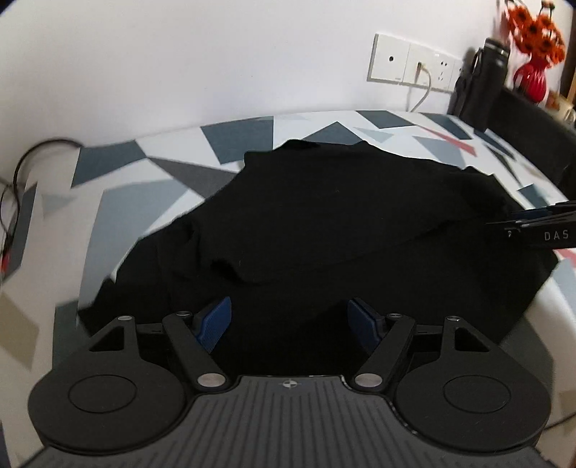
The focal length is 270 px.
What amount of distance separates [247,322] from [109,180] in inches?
9.55

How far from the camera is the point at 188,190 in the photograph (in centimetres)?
24.9

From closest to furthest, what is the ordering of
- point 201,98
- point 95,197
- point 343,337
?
point 343,337 < point 95,197 < point 201,98

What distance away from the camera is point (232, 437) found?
0.041 meters

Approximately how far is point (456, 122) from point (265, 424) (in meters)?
0.756

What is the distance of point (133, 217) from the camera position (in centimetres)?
21.9

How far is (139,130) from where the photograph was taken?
31.9 cm

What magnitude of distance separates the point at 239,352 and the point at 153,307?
62 mm

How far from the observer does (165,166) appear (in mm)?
276

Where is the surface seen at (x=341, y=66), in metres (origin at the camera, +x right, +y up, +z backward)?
(0.088, 0.297, -0.386)

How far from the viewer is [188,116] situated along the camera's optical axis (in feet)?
1.126

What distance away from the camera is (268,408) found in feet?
0.164

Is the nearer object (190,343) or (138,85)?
(190,343)

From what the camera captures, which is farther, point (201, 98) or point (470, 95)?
point (470, 95)

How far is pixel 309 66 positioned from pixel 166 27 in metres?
0.234

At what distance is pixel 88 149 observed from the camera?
293 mm

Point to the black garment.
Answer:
(324, 215)

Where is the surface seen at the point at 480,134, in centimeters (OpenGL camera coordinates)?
(50.9, 27.8, -54.1)
